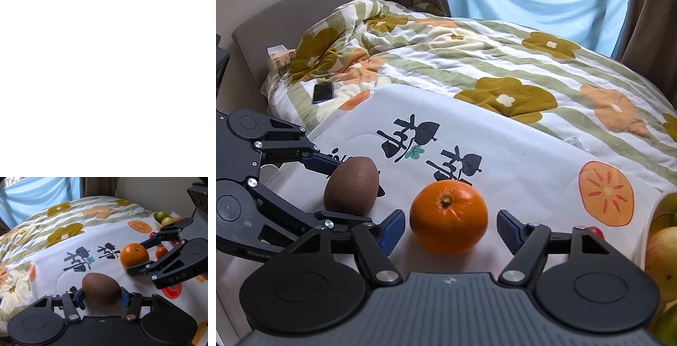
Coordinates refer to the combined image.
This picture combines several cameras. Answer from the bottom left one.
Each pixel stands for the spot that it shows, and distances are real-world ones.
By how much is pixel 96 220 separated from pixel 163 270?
64.4cm

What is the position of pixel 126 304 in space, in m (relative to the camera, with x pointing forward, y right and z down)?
(0.103, 0.027, 0.042)

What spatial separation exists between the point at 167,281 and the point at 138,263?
0.080 meters

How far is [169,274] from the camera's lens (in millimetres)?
80

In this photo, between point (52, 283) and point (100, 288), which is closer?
point (100, 288)

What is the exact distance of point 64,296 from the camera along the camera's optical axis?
0.097 m

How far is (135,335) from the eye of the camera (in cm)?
4.4

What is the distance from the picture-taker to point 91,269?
0.193 m

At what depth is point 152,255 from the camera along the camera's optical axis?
218 mm

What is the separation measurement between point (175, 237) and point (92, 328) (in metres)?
0.183

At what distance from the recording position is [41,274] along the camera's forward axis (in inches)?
7.20

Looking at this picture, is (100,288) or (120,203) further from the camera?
(120,203)

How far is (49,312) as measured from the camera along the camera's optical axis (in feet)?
0.198

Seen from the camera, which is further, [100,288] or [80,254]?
[80,254]

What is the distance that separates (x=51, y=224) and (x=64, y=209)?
265 millimetres

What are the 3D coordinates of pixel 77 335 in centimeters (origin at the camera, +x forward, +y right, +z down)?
(4.4, -1.5, 4.0)

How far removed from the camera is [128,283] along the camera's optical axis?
17.5 centimetres
